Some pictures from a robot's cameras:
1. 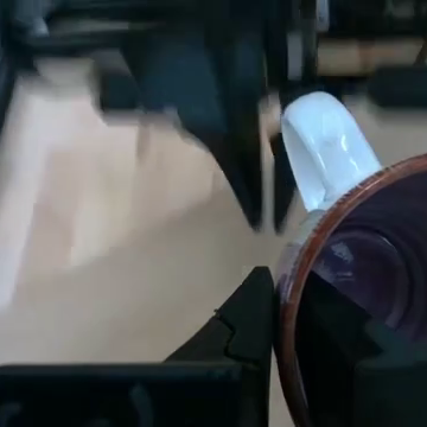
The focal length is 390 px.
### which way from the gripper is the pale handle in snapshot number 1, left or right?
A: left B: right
B

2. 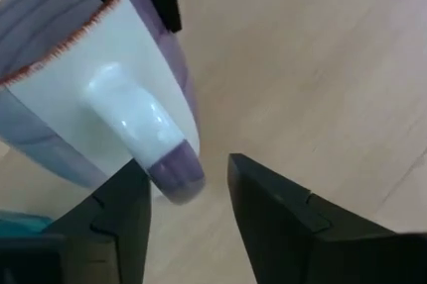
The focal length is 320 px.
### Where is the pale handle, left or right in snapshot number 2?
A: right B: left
B

